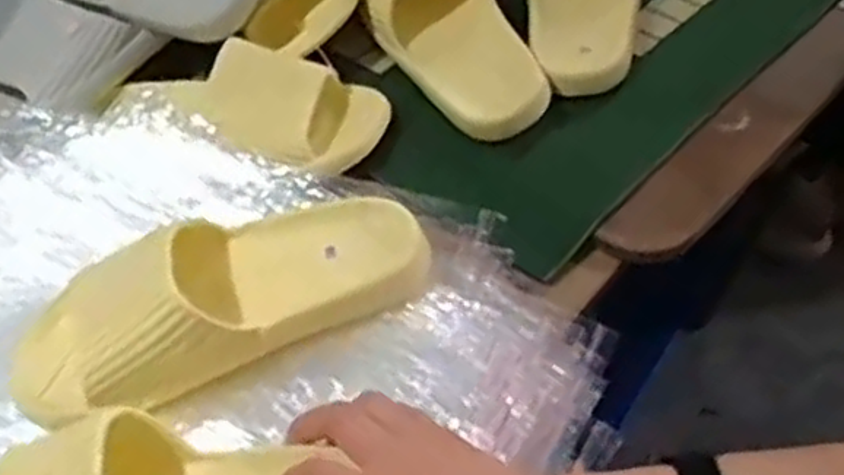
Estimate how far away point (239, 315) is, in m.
0.531
